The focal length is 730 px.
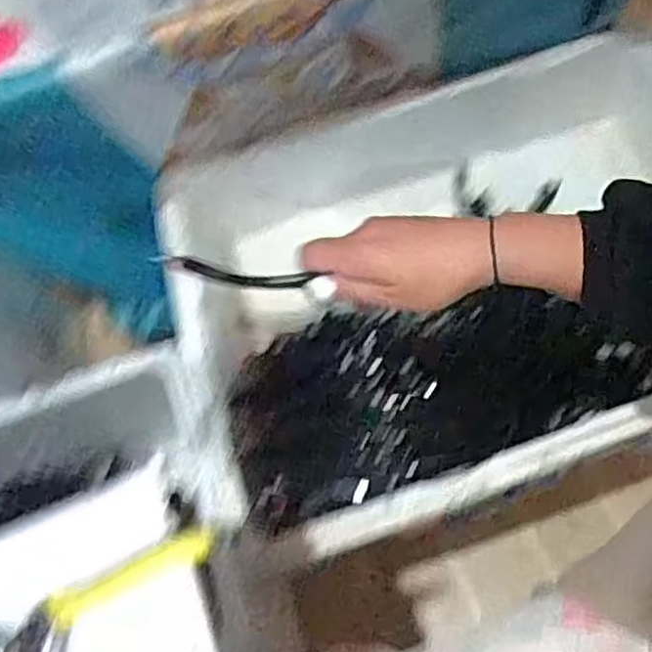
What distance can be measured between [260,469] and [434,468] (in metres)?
0.16

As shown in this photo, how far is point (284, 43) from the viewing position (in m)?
0.65

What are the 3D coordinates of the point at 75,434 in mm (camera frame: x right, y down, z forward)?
(-270, 118, 880)

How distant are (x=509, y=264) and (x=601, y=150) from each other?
0.54 meters

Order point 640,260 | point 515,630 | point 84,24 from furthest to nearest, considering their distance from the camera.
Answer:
point 84,24
point 515,630
point 640,260

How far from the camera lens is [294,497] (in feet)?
2.23

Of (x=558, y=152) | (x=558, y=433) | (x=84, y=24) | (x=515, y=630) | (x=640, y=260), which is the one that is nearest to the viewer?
(x=640, y=260)

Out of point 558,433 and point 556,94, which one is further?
point 556,94

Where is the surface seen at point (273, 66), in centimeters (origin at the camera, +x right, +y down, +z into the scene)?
(-4.6, -23.8, 67.7)

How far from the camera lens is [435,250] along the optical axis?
1.466ft

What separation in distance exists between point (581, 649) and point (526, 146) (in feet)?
2.06

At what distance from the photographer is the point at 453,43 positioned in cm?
73.3

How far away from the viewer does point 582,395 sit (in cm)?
65.4

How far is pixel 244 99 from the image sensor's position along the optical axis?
0.72 metres

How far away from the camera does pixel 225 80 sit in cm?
68.2

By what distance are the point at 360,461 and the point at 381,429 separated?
34 mm

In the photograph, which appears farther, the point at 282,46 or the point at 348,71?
the point at 348,71

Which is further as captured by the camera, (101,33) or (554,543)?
(554,543)

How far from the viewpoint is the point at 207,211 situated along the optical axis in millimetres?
844

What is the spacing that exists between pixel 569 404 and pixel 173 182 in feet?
1.51

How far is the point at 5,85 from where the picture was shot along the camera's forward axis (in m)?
0.61

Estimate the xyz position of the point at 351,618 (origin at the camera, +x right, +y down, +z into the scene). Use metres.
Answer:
(0.034, 0.327, 0.851)

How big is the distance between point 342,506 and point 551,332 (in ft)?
0.81
